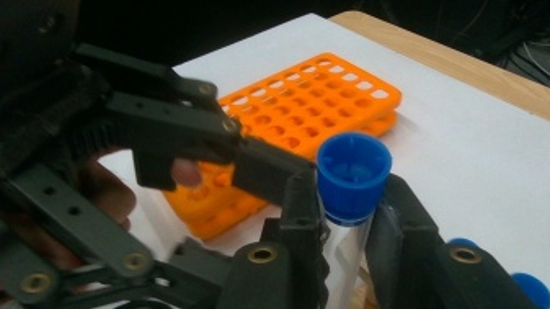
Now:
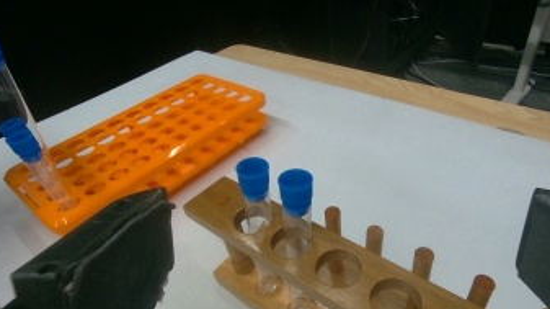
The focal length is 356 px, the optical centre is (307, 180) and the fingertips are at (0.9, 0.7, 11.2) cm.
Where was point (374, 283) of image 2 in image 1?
out of view
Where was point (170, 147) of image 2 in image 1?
[301, 144]
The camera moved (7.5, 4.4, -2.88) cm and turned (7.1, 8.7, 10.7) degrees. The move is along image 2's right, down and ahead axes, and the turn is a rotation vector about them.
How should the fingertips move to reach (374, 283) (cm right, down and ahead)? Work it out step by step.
Same point in image 1: out of view, so can't triangulate
Estimated depth ≈ 16.5 cm
Right of the camera = (x − centre x) × depth ÷ focal length = (374 − 307) × 16.5 ÷ 356 = 3.1 cm
Down from the camera = (y − centre y) × depth ÷ focal length = (283 − 180) × 16.5 ÷ 356 = 4.8 cm
From the fingertips = (right, down, depth) − fingertips = (3.1, 4.8, 16.5) − (0.9, 0.7, 11.2) = (2.2, 4.1, 5.3) cm
Would closing now pinch that exact spot? no
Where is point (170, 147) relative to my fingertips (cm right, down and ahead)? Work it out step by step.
Same point in image 1: (301, 144)
Lens distortion: small
Without the rotation = (301, 144) rotated by (-7.1, -8.7, -10.7) degrees = (244, 195)
Parallax in x = 244 − 170 = 74 px
Pixels from centre = 244 − 307 = -63 px
Depth = (focal length × move right − pixels from centre × move ahead) ÷ parallax = (356 × 7.5 − (-63) × (-2.88)) ÷ 74 = (2670 − 181.44) ÷ 74 = 2488.56 ÷ 74 = 33.6 cm
Right of the camera = (x − centre x) × depth ÷ focal length = (170 − 307) × 33.6 ÷ 356 = -12.9 cm
Down from the camera = (y − centre y) × depth ÷ focal length = (147 − 180) × 33.6 ÷ 356 = -3.1 cm
From the fingertips = (right, down, depth) − fingertips = (-12.9, -3.1, 33.6) − (0.9, 0.7, 11.2) = (-13.8, -3.8, 22.4) cm
Would closing now pinch that exact spot? no
